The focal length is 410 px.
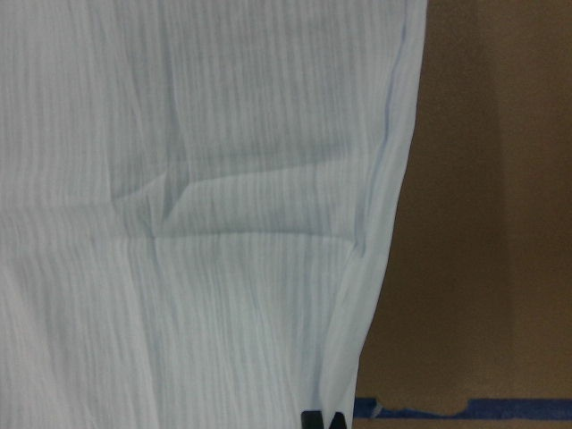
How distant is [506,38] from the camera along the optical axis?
0.183 m

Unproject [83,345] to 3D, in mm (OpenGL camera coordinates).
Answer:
(-104, -68, -211)

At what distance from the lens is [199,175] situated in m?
0.200

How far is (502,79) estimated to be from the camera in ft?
0.603

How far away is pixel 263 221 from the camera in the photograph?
0.197 m

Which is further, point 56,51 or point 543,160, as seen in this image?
point 56,51

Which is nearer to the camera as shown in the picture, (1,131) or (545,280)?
(545,280)

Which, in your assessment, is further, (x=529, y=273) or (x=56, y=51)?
(x=56, y=51)

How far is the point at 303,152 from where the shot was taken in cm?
19.4

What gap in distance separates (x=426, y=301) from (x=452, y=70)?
0.106 metres

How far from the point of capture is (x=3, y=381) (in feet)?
0.714

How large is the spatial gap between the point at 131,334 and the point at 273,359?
0.238 feet

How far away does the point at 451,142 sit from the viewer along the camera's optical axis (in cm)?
18.7

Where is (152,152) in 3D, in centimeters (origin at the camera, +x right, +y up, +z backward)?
(-6.6, 3.0, -20.2)

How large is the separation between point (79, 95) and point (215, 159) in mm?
77

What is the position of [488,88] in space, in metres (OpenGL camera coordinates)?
(0.090, 0.056, -0.185)

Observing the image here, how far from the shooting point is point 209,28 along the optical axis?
197mm

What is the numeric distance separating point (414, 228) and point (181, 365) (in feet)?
0.431

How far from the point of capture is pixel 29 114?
0.209 m

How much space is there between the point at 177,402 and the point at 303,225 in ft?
0.359

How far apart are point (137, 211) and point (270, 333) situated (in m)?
0.089
